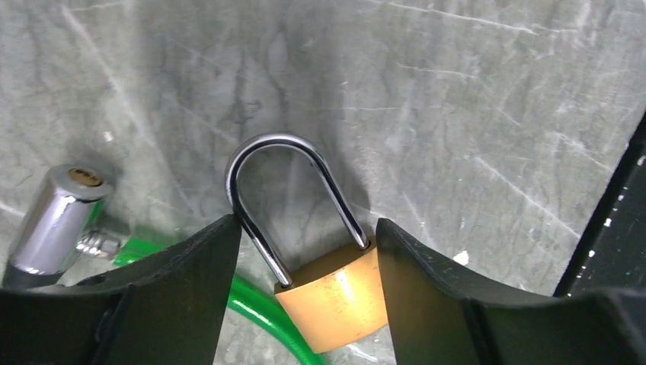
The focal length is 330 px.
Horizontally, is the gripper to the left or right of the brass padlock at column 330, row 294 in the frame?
left
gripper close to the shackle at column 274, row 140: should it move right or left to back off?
right
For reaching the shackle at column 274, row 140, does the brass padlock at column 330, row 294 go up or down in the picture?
up
